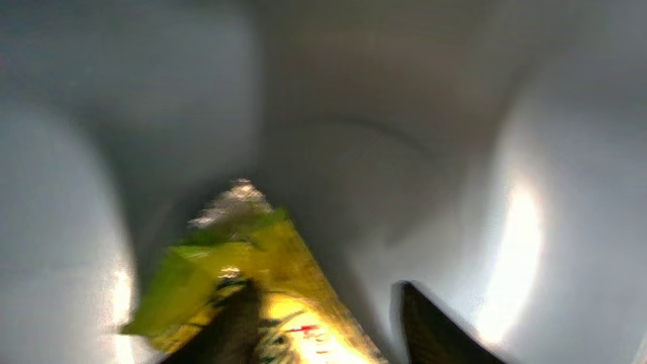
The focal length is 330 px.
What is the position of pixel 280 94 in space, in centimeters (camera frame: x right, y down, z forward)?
(-1.2, -2.3, 8.8)

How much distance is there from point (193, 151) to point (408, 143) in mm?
67

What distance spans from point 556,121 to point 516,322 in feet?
0.266

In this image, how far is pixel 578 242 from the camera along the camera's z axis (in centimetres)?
12.8

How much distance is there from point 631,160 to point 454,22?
10.6 cm

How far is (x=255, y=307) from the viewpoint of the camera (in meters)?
0.082

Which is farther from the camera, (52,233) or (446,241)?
(446,241)

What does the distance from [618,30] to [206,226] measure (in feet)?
0.565

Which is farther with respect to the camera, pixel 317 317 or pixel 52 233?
pixel 317 317

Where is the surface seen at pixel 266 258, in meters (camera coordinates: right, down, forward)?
(-0.016, 0.021, 0.090)

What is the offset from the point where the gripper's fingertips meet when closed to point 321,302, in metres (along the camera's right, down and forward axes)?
(0.000, 0.002, 0.003)

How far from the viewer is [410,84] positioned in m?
0.103

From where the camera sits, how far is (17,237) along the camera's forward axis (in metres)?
0.072

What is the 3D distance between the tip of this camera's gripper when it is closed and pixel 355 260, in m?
0.022

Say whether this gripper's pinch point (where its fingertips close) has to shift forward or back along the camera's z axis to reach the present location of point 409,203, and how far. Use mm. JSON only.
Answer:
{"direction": "forward", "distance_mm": 21}

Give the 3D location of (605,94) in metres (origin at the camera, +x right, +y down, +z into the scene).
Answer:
(0.119, -0.037, 0.138)

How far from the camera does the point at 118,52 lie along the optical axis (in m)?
0.071

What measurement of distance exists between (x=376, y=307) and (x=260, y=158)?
73 mm

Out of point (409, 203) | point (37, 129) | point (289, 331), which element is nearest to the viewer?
point (37, 129)

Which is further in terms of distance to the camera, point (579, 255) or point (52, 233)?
point (579, 255)

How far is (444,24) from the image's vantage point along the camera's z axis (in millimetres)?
102

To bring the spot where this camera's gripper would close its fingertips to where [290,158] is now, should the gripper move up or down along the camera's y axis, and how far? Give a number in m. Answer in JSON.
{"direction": "up", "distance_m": 0.041}

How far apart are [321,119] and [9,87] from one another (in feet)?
0.226

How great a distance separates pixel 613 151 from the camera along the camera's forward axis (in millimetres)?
137

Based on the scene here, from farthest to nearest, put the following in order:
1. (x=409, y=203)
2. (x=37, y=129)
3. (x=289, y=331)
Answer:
(x=409, y=203) > (x=289, y=331) > (x=37, y=129)

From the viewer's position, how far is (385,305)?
12.5 centimetres

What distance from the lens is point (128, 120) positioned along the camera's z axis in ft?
0.246
